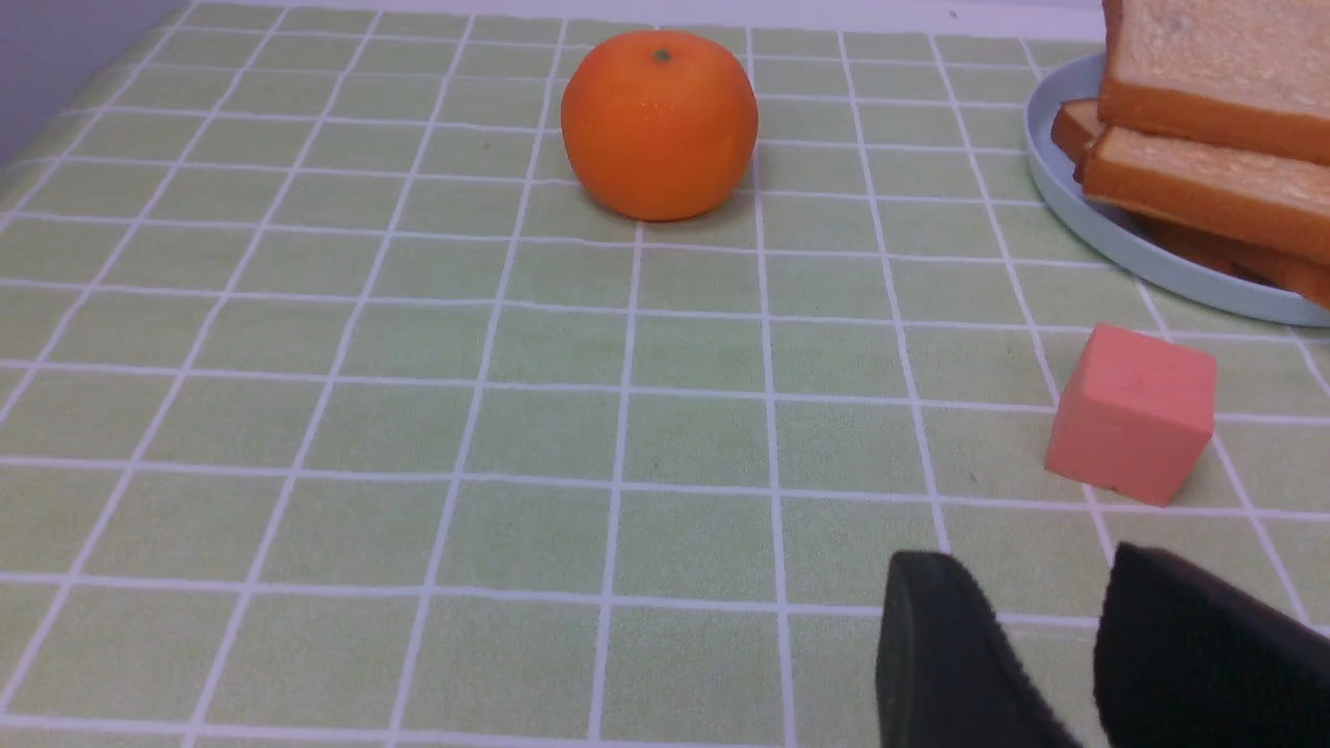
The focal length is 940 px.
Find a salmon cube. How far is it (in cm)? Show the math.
Pixel: (1134, 422)
Edges: (1112, 490), (1161, 341)
Apparent span = √((1161 - 1112)² + (490 - 341)²) = 157 px
True span ≈ 4.7 cm
Distance from the camera = focal length · true span / apparent span = 940 · 4.7 / 157 = 28.1 cm
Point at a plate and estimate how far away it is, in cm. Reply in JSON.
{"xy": [1096, 221], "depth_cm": 36.1}
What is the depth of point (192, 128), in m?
0.409
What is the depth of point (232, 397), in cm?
30.2
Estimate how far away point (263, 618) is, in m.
0.248
